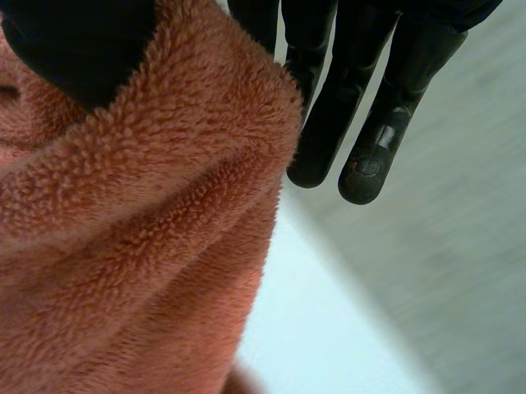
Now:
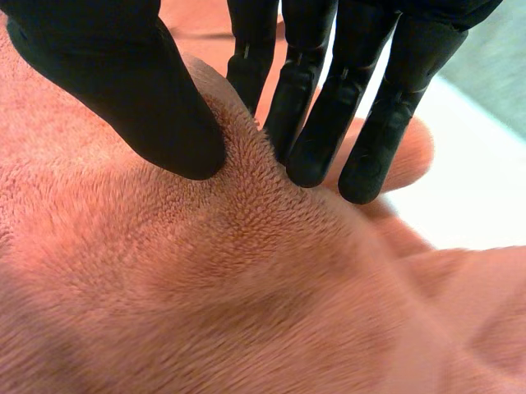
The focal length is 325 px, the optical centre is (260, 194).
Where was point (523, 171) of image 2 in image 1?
[300, 243]
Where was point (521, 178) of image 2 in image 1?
[296, 250]
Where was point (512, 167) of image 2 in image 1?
[293, 240]
